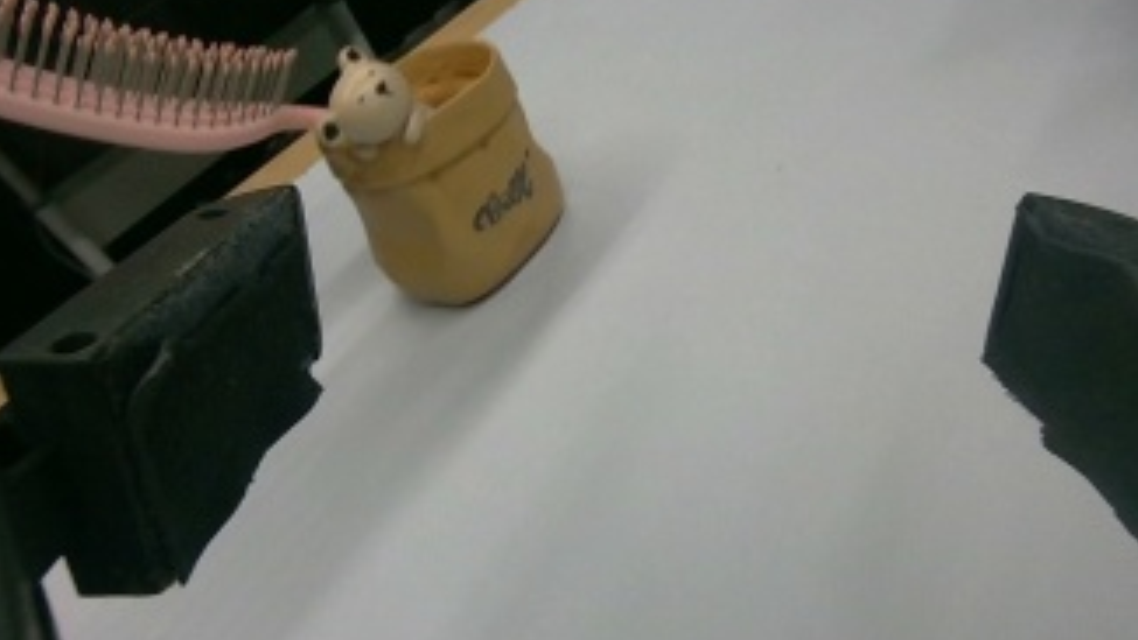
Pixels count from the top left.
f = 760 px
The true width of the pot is 2.8 in.
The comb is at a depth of 8.2 in.
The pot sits 11.0 in from the camera.
